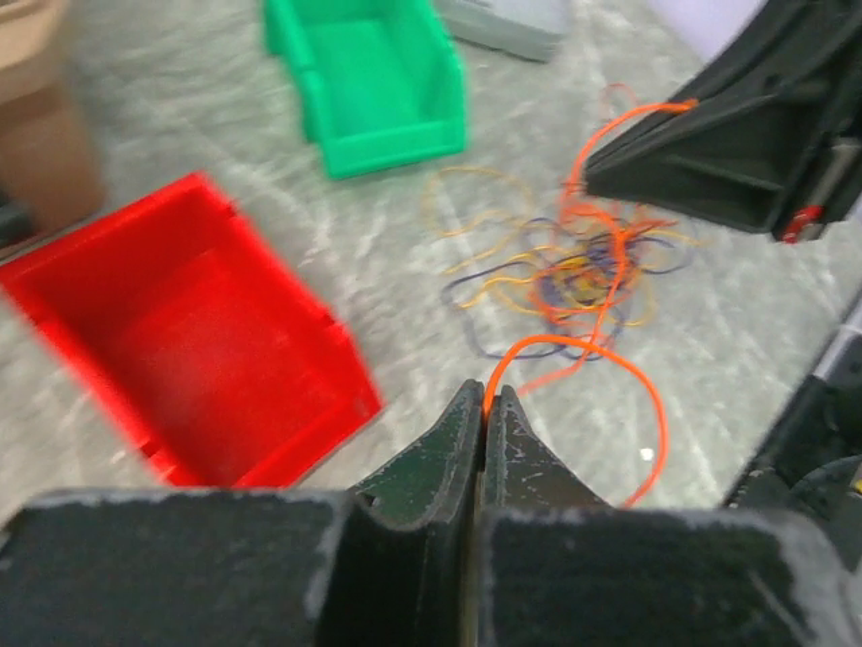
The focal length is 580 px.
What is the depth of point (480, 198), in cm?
50.7
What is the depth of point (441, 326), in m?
0.452
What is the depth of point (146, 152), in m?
0.422
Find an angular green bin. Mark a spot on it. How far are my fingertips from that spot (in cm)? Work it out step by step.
Where the fingertips would meet: at (491, 395), depth ≈ 14.9 cm
Angular green bin: at (368, 53), depth ≈ 51.9 cm
Forward = object depth - fingertip depth = 51.9 - 14.9 = 37.0 cm
Right of the fingertips ≈ -12.6 cm
Down from the fingertips ≈ -26.3 cm
Total distance = sqrt(forward^2 + right^2 + down^2) = sqrt(37.0^2 + (-12.6)^2 + (-26.3)^2) = 47.1 cm
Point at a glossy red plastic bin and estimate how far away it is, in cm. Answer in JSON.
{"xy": [217, 363], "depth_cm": 38.4}
